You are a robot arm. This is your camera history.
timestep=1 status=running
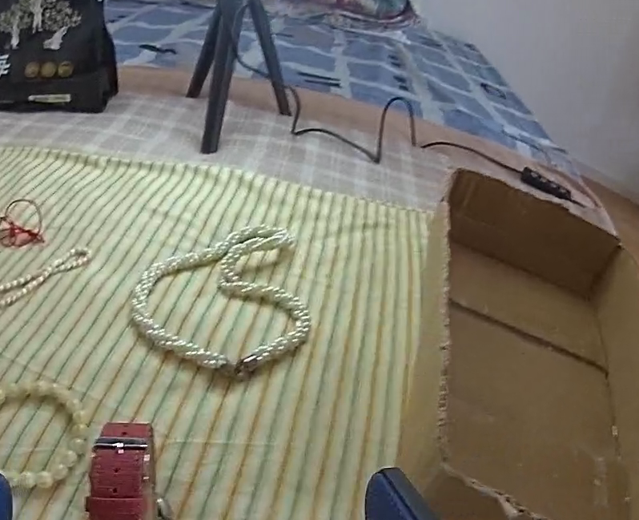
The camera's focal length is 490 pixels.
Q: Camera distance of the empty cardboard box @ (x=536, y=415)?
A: 0.268 m
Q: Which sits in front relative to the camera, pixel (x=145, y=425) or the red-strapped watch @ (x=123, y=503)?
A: the red-strapped watch @ (x=123, y=503)
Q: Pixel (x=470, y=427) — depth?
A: 0.248 m
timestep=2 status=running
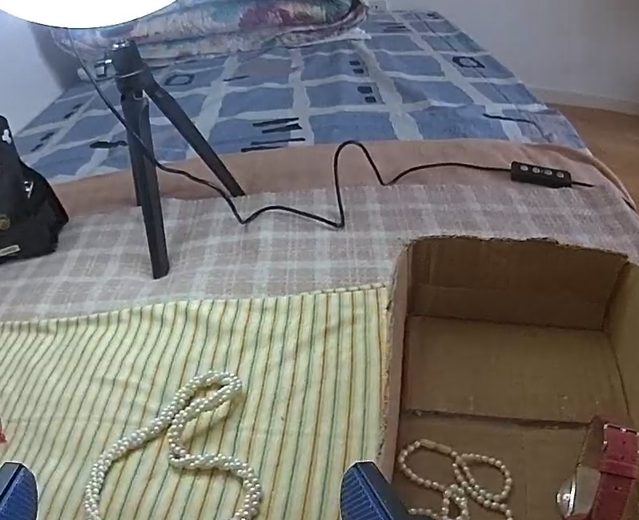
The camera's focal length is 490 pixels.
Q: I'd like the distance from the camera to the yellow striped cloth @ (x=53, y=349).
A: 0.336 m
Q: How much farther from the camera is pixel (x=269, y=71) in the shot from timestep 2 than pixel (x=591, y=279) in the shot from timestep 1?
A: 0.537 m
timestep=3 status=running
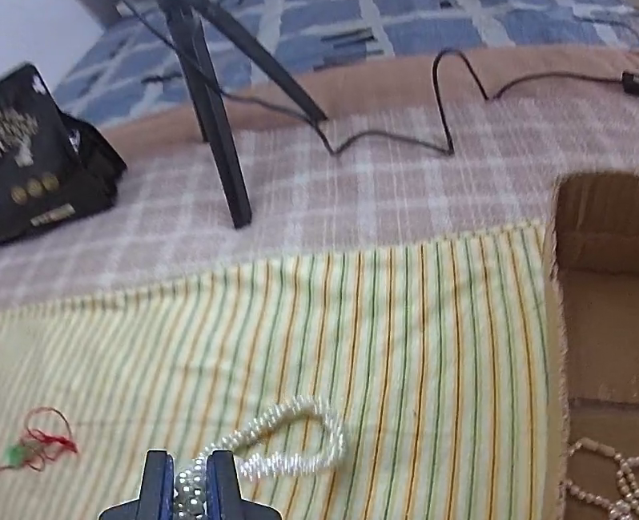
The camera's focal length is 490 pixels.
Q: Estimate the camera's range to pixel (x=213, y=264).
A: 0.324 m
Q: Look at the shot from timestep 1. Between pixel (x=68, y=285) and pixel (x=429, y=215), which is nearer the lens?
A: pixel (x=68, y=285)
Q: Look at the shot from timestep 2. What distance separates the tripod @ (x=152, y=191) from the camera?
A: 0.402 m
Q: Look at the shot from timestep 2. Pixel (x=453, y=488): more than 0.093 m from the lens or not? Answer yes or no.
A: yes
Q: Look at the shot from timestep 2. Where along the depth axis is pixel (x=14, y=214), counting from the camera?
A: 0.420 m
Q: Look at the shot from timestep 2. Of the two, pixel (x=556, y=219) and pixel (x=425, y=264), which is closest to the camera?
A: pixel (x=425, y=264)
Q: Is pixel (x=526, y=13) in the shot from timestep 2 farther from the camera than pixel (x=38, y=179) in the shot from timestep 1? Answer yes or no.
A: yes
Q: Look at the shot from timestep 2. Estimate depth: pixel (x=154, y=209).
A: 0.406 m
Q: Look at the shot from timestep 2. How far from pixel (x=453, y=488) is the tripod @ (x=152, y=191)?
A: 0.325 m
